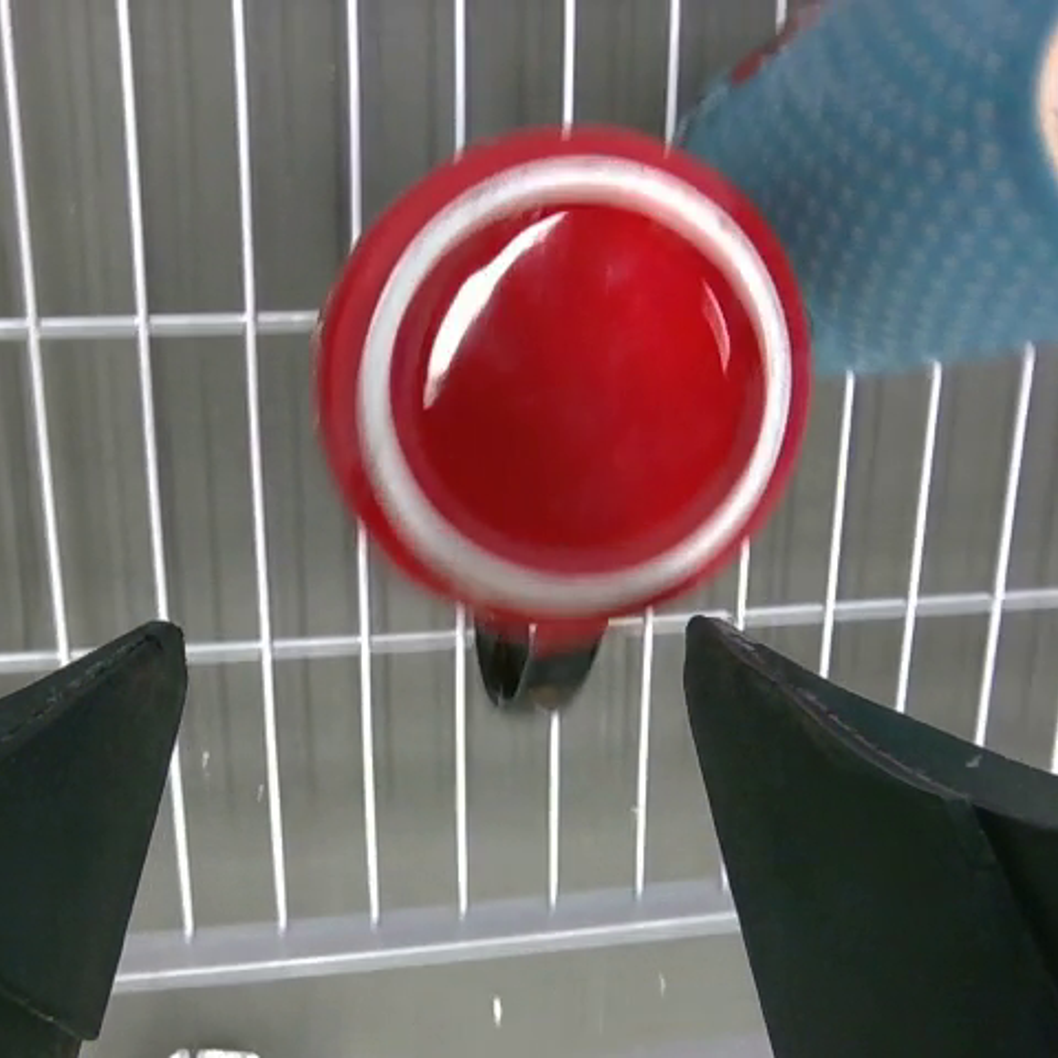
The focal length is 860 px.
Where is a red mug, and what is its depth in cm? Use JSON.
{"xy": [563, 347], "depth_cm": 13.5}
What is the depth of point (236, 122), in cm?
24.1
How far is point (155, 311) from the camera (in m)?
0.25
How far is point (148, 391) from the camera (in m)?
0.25
